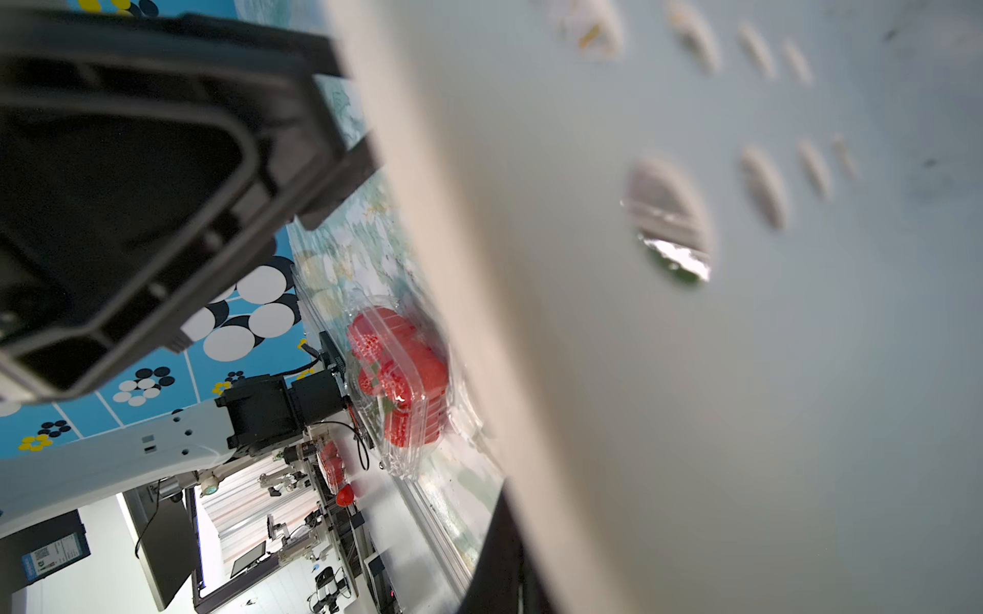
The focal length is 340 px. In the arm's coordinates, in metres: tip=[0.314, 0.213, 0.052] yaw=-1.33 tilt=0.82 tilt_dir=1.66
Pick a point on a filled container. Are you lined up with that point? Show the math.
Filled container: pixel (405, 382)
Spot straight below the gripper: (598, 421)
Offset right in the image ≈ -0.119 m
Offset up in the image ≈ -0.033 m (measured in the arm's xy plane; from this camera angle, the point appears above the landing spot)
Image right, in the arm's axes = (cos(yaw), sin(yaw)) = (cos(-1.33), sin(-1.33)) = (0.238, -0.971)
Image up, in the arm's axes = (-sin(yaw), cos(yaw)) = (0.971, 0.238)
Move = offset right × image right + offset up × image up = -0.119 × (0.238, -0.971) + (-0.033) × (0.971, 0.238) = (-0.060, 0.108) m
Target = tip + move = (0.314, 0.213) + (-0.060, 0.108) = (0.254, 0.321) m
Length of the move = √((-0.060)² + 0.108²) = 0.124 m
Lined up (within 0.02 m)? 0.124 ≥ 0.02, so no
